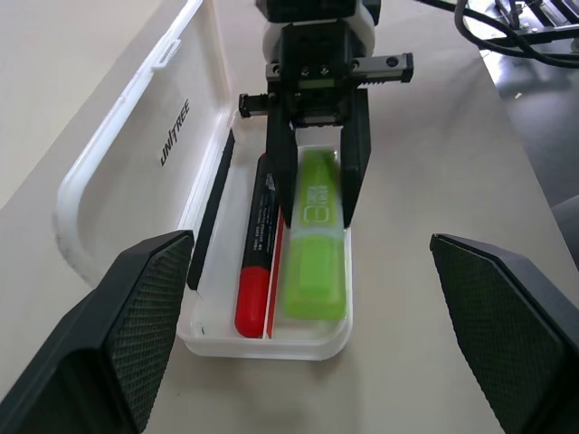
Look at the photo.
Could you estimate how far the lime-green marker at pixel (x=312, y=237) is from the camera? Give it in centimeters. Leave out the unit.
16.7
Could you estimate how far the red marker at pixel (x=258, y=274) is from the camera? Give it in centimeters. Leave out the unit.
18.3
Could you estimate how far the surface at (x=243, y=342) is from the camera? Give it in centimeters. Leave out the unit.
15.6
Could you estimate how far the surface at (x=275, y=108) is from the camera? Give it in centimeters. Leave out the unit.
18.4
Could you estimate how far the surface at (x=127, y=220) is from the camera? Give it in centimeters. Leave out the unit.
14.8
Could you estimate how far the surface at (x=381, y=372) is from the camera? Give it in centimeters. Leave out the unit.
15.5
